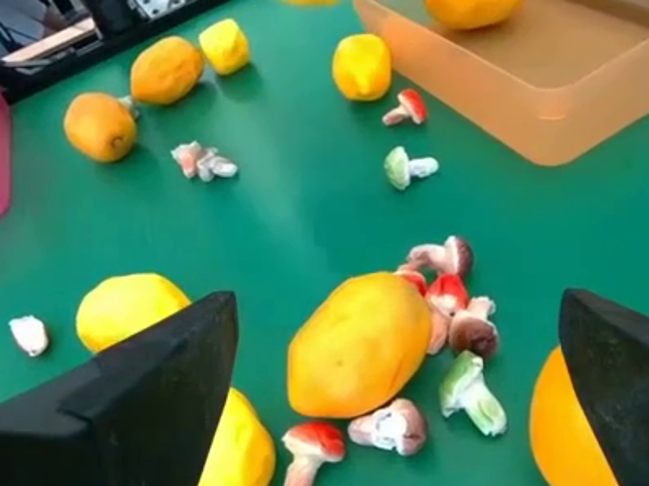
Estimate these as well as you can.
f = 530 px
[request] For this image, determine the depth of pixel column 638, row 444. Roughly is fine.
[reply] About 8 centimetres.
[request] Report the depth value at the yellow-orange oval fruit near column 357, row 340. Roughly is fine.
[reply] About 24 centimetres.
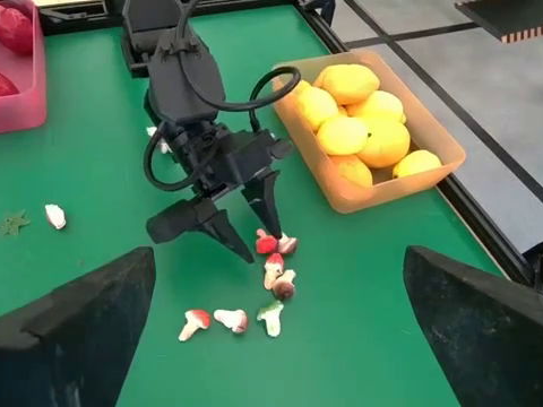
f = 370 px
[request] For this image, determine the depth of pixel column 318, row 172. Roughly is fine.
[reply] About 51 centimetres.
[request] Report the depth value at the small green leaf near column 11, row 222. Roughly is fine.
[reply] About 44 centimetres.
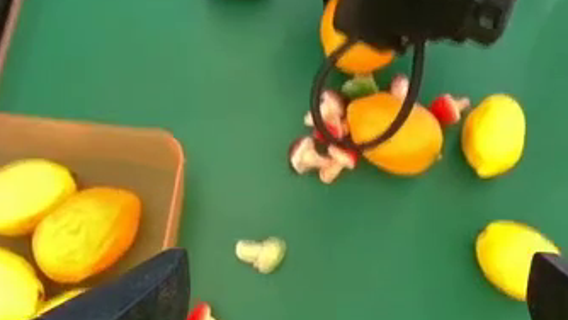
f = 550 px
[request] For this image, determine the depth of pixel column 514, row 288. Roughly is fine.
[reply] About 40 centimetres.
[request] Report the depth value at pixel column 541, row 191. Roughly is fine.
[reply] About 46 centimetres.
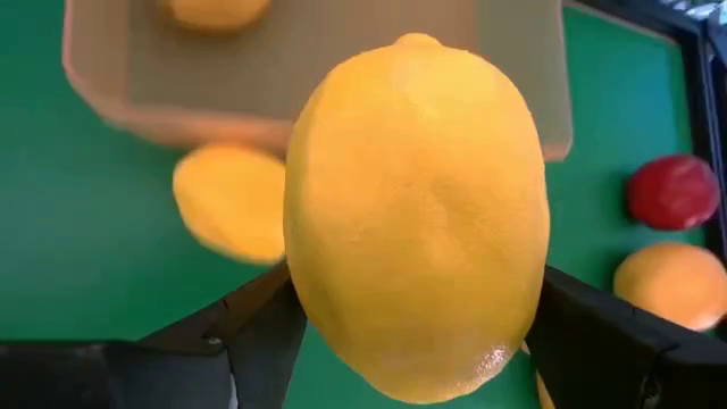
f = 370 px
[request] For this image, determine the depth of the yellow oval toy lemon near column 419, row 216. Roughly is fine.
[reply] About 7 centimetres.
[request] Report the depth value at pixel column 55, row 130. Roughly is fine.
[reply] About 17 centimetres.
